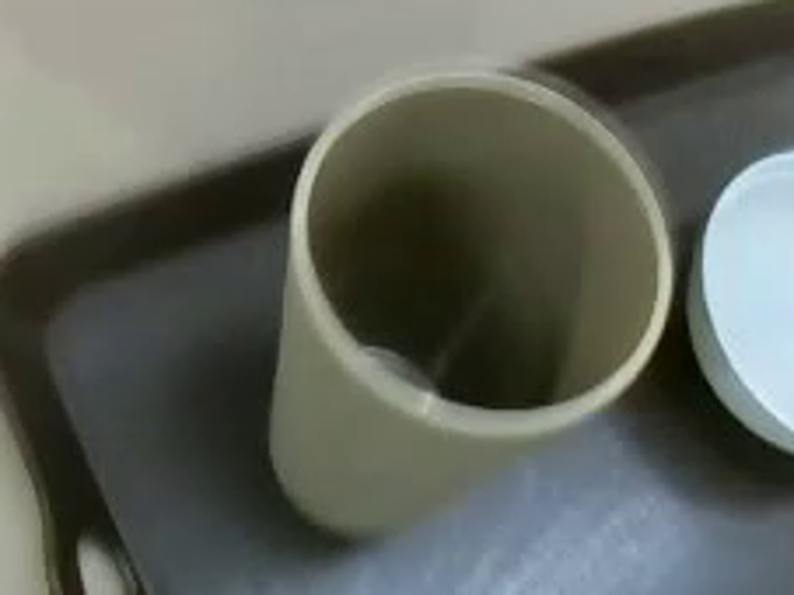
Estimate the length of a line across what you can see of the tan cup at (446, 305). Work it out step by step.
Real size ≈ 8.4 cm
Edges: (284, 290), (663, 327)
Apparent size = √((663 − 284)² + (327 − 290)²) = 381 px
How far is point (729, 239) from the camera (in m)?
0.421
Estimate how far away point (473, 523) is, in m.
0.427
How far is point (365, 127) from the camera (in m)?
0.282
